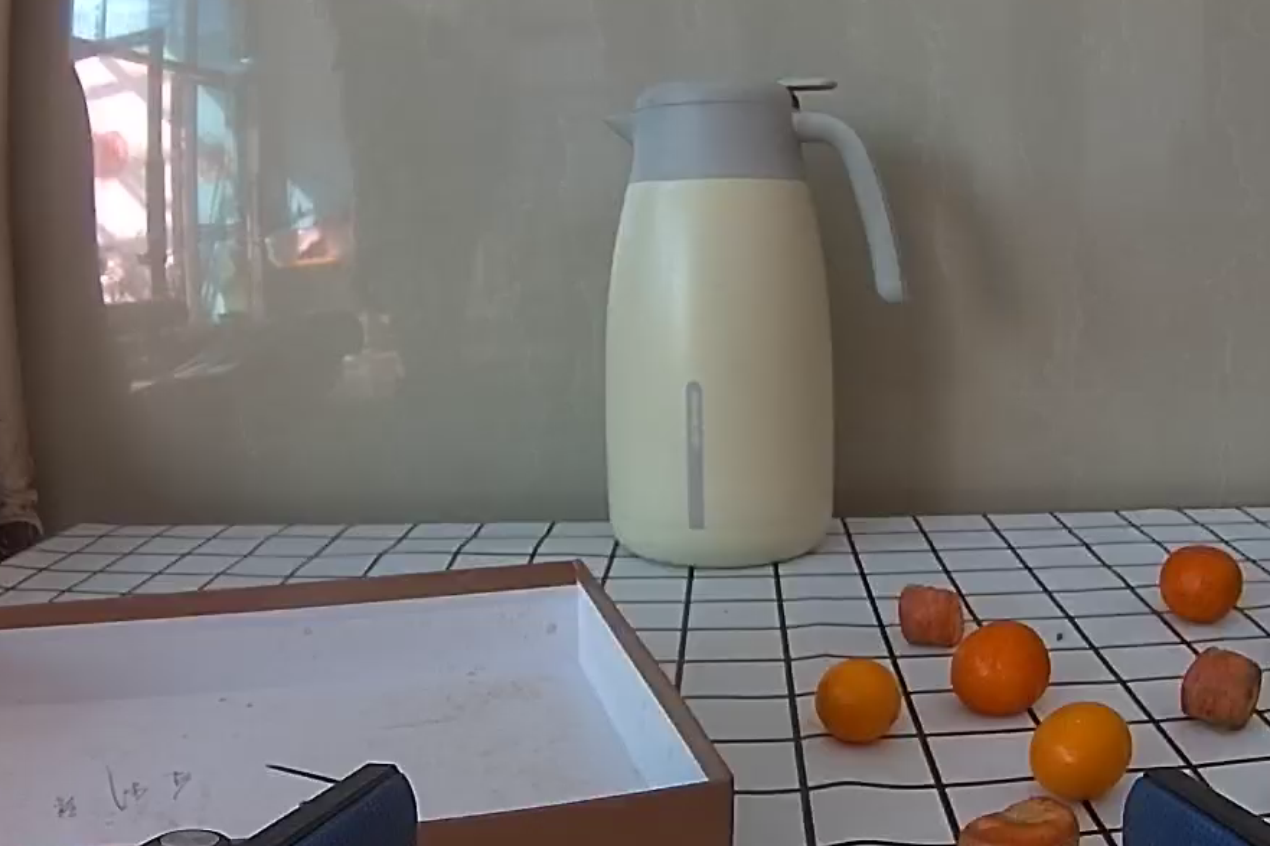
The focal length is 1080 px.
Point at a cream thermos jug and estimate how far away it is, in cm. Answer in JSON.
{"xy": [721, 297], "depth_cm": 58.7}
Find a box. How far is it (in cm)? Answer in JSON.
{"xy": [56, 732], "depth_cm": 37.5}
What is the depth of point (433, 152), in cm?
70.1
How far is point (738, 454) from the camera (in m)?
0.601
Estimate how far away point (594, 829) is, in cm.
27.0
